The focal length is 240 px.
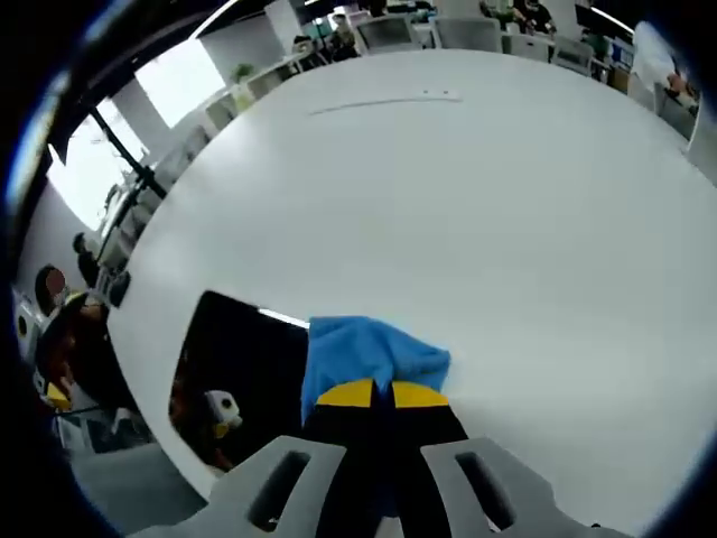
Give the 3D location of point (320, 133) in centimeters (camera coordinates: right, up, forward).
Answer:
(-7.4, 21.1, 30.6)

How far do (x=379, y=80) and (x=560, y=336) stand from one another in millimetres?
567

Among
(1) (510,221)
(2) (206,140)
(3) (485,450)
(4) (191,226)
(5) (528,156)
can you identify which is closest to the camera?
(3) (485,450)

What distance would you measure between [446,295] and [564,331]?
8.8 centimetres

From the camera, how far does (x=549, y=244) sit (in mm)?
143

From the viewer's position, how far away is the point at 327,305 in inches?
6.57

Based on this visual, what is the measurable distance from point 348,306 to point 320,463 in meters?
0.109

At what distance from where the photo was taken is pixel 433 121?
254 millimetres

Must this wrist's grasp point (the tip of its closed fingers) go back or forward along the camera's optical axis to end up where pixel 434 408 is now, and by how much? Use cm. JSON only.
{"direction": "back", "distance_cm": 4.5}

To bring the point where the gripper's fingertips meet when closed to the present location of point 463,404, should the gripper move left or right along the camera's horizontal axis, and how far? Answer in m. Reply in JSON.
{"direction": "right", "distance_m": 0.043}

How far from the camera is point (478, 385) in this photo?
0.117 metres

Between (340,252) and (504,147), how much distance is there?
213 mm

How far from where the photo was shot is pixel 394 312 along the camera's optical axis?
0.152m

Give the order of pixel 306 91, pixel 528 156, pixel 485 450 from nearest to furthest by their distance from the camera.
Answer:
pixel 485 450, pixel 528 156, pixel 306 91

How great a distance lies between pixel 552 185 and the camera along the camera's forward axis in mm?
166

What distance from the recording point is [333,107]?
1.180 ft

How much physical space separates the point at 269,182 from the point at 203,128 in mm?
4850

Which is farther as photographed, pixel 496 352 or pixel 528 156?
pixel 528 156

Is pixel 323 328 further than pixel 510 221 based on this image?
No

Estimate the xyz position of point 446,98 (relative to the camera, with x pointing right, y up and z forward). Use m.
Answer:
(0.122, 0.282, 0.287)

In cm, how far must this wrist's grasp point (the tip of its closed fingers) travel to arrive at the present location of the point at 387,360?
2.1

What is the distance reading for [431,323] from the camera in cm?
14.3

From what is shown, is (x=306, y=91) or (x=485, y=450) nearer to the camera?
(x=485, y=450)

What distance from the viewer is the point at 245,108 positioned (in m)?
2.683

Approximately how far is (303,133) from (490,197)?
0.305 m

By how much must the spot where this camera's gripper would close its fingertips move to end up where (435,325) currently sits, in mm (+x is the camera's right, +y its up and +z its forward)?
(29, 23, 14)

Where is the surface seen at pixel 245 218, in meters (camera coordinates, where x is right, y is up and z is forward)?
(-0.148, 0.067, 0.250)
